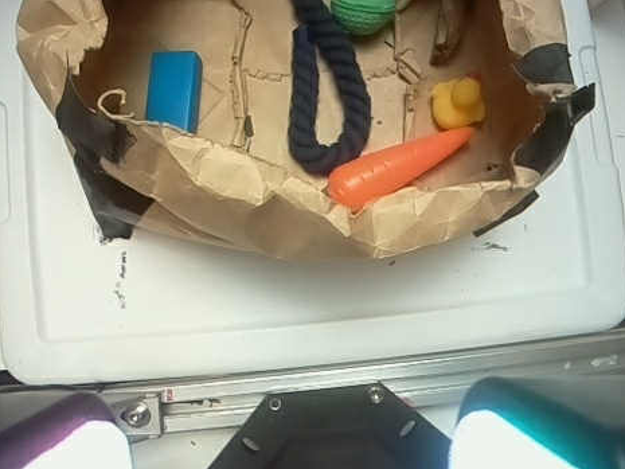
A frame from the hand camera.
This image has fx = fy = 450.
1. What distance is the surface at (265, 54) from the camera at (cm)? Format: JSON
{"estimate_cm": 29.2}
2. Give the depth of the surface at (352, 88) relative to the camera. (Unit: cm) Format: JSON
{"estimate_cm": 28.6}
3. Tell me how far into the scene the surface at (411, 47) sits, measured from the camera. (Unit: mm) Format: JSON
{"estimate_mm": 299}
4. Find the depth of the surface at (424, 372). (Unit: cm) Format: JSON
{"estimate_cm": 27.9}
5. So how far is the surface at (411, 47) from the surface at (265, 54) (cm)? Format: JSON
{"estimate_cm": 9.6}
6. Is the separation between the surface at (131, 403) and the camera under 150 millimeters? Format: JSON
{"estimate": false}
